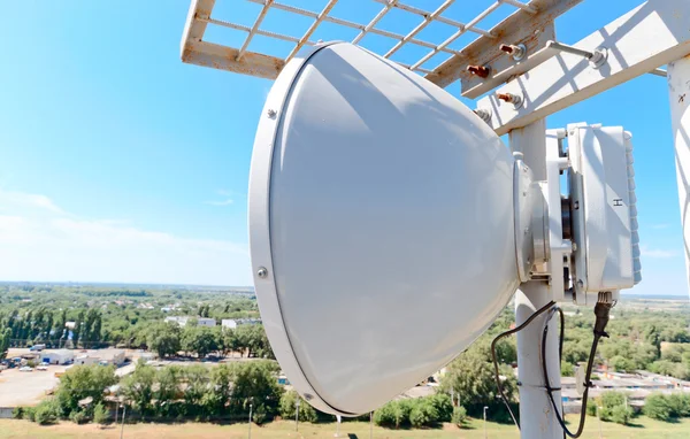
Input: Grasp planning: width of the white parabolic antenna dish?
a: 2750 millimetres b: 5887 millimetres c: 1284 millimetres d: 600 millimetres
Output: d
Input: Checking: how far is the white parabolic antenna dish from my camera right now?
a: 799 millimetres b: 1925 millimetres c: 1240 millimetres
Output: a
